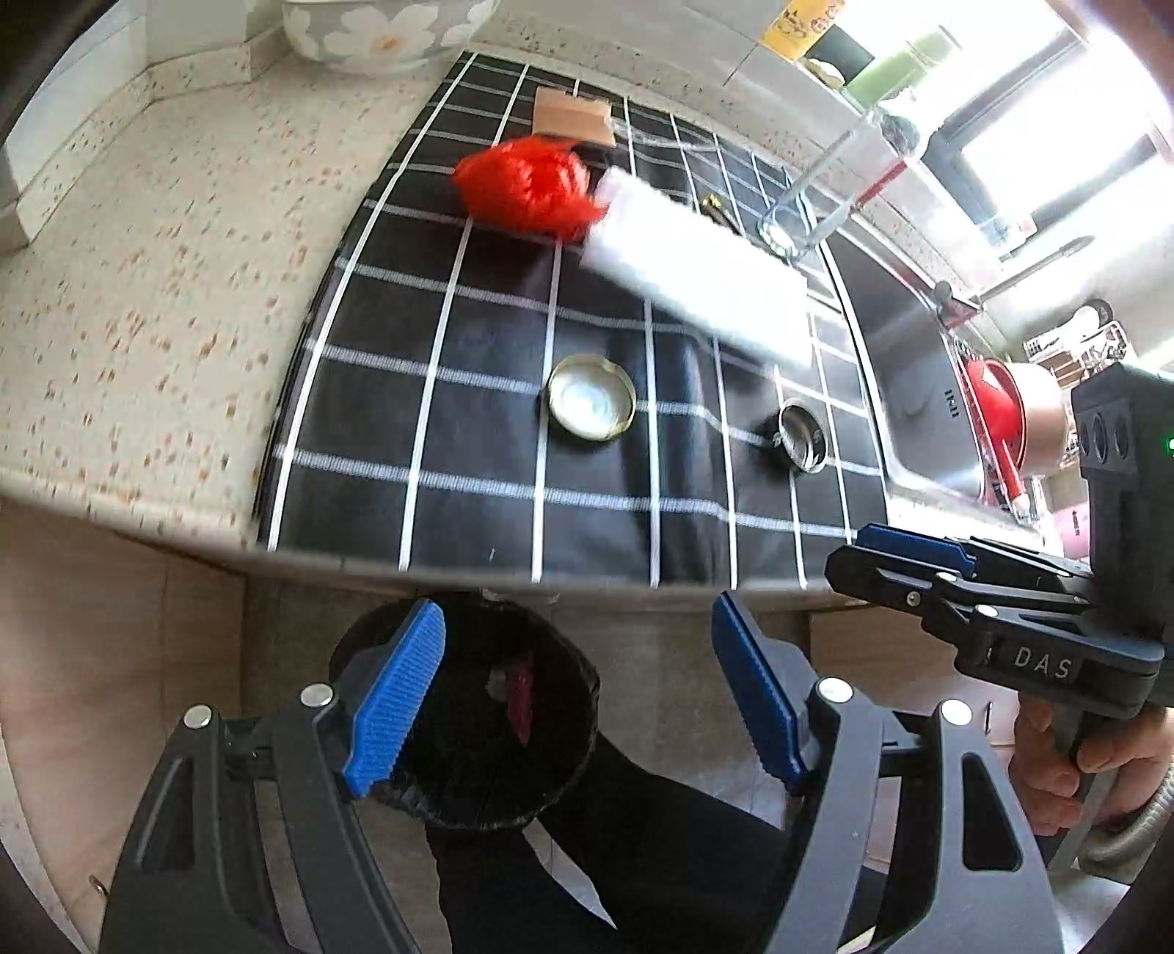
What are the camera-frame x, y, z coordinates of the pink wrapper, in inches? The axes are x right, y up, z backward. (-2.6, -9.5, -19.3)
Compute the position of the black liner relative to the camera in inches. Axis convention: x right, y up, z backward. (-4.8, -12.7, -17.9)
Give me the signed offset of the gold jar lid from the camera along each of the axes x right, y up, z backward, in inches. (0.2, 1.7, -8.1)
Can you work out the 3D position of the metal sink strainer relative to the camera? Please use x right, y up, z backward and give the numbers in inches. (5.3, 1.4, -9.8)
